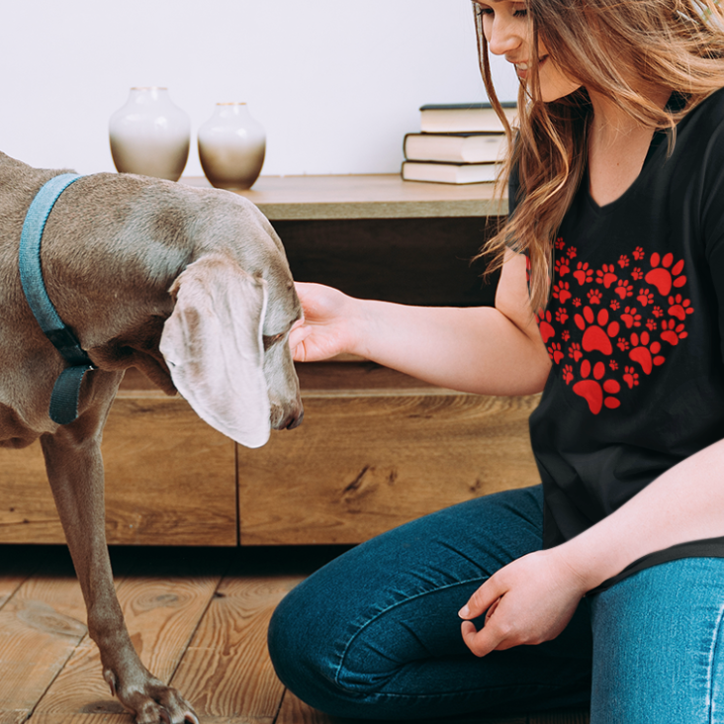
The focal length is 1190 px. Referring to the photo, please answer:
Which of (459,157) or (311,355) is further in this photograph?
(459,157)

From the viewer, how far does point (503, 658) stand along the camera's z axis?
1496mm

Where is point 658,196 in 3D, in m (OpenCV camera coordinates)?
(0.31, -0.18, 1.25)

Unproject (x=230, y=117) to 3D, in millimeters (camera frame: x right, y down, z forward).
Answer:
(-228, -427, 2074)

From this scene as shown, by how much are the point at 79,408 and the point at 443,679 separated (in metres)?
0.55

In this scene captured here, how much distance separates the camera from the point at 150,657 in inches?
69.3

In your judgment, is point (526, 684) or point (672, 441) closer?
point (672, 441)

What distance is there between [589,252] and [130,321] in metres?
0.51

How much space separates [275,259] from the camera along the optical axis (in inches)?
48.0

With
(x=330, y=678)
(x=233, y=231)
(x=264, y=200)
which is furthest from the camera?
(x=264, y=200)

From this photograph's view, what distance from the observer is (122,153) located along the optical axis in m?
2.02

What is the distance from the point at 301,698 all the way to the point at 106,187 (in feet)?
2.30

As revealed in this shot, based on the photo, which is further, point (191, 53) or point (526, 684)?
point (191, 53)

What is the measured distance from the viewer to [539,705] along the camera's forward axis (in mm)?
1539

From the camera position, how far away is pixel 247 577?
2101 millimetres

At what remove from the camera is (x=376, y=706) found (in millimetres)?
1486

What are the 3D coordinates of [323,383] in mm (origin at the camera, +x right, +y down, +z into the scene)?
(-64, 36, 2028)

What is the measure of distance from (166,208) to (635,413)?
1.81ft

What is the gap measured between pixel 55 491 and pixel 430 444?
69 centimetres

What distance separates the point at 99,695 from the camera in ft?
5.35

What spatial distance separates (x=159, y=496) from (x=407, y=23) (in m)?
1.01

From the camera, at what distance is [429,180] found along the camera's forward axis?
2.10 meters

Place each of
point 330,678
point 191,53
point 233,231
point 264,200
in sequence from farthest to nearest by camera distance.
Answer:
point 191,53
point 264,200
point 330,678
point 233,231
